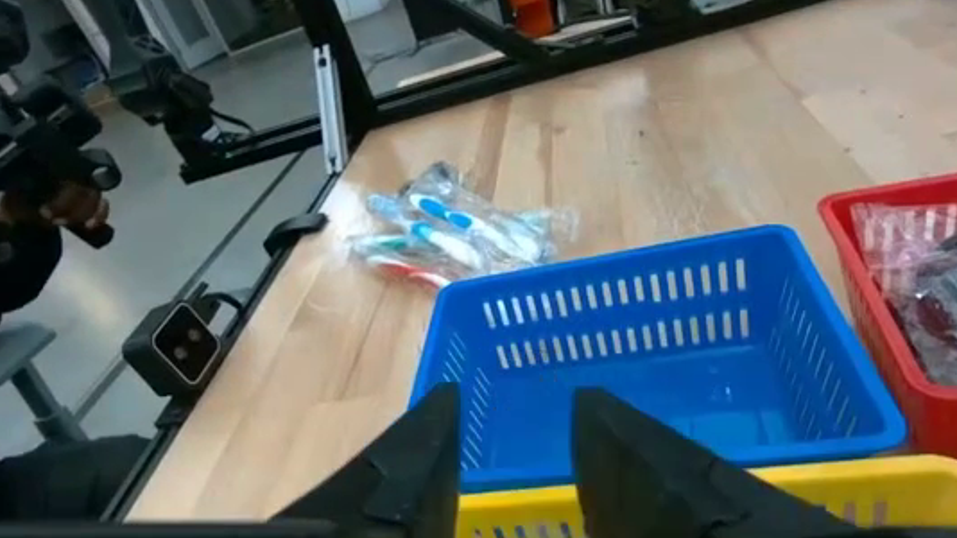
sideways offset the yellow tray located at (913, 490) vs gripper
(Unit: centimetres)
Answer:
right by 10.6
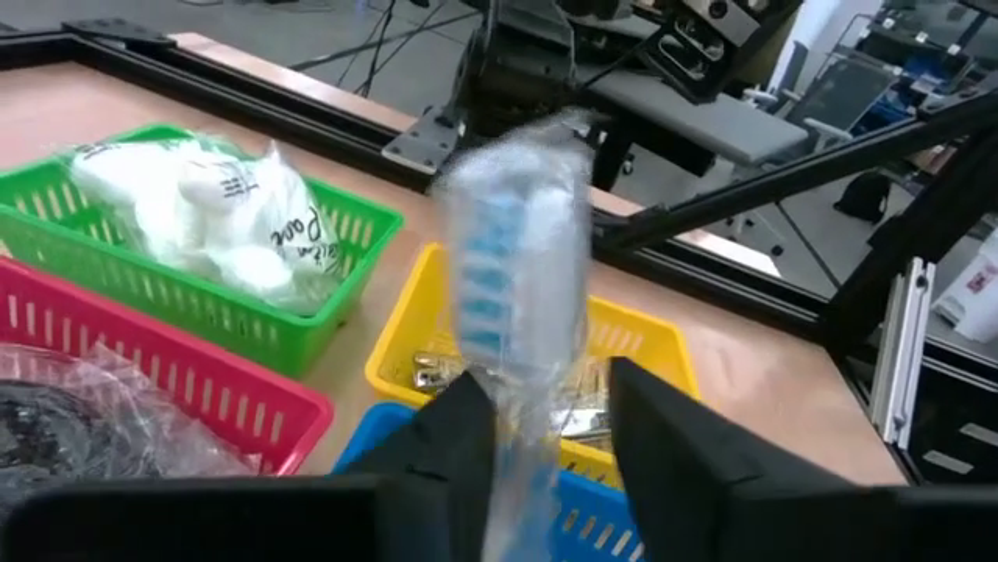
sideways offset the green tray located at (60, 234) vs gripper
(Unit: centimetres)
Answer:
left by 18.2
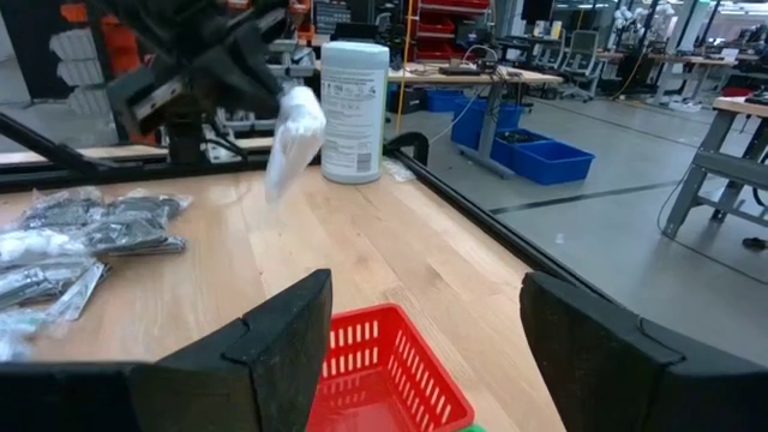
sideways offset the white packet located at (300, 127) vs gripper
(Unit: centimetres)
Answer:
left by 7.5
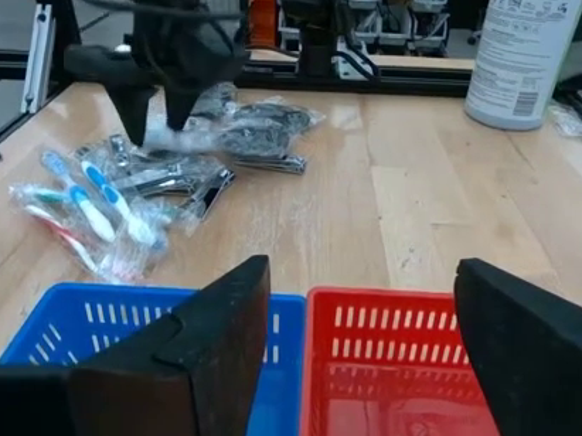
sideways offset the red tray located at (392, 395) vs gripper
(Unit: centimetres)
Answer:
right by 3.6
